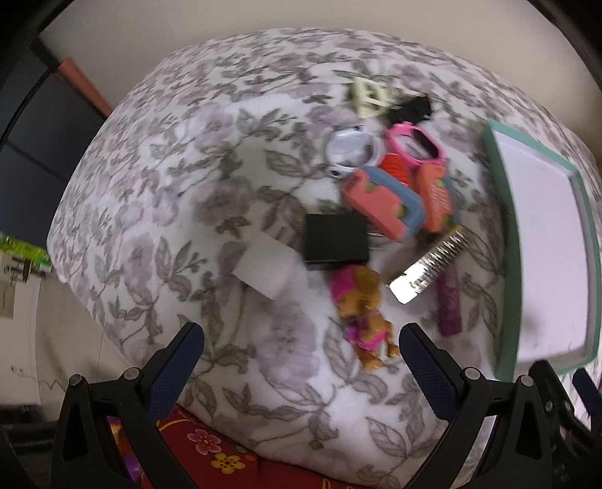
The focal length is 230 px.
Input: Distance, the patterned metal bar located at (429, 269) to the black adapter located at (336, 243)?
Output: It's about 7.5 cm.
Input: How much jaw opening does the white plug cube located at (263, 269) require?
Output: Just about 4.2 cm.
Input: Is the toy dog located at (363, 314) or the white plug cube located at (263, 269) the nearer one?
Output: The toy dog is closer to the camera.
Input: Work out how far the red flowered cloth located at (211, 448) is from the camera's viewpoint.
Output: I'd say 13.5 cm.
